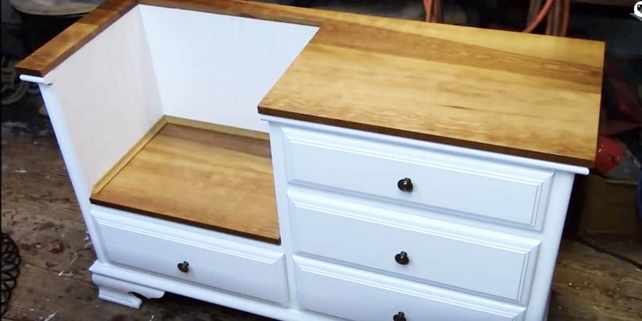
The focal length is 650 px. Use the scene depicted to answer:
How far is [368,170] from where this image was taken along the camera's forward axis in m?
1.07

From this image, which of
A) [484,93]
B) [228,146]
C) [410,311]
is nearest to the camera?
[484,93]

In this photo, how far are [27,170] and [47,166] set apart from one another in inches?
2.4

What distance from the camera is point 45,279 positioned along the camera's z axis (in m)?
1.65

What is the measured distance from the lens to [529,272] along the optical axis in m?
1.10

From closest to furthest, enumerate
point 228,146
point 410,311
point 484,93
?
point 484,93 < point 410,311 < point 228,146

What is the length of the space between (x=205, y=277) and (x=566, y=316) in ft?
2.72

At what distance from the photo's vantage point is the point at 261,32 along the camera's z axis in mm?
1406

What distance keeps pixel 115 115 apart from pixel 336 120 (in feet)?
2.04

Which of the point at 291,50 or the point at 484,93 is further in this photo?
the point at 291,50

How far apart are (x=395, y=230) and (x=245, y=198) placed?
36 cm

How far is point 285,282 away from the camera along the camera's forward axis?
1345mm

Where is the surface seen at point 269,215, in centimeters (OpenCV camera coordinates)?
(-10, 11, 131)

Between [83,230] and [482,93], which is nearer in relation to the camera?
[482,93]

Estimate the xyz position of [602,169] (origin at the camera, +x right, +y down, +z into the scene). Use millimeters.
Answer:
(672, 21, 1548)

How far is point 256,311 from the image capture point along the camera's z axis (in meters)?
1.42

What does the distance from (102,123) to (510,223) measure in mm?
859

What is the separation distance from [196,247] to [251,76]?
1.34 feet

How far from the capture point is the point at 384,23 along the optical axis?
1.31m

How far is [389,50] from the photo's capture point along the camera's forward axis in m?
1.22

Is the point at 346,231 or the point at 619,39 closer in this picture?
the point at 346,231

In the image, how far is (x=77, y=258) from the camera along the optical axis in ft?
5.59

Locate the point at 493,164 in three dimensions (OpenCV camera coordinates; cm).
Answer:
(26, 1, 99)
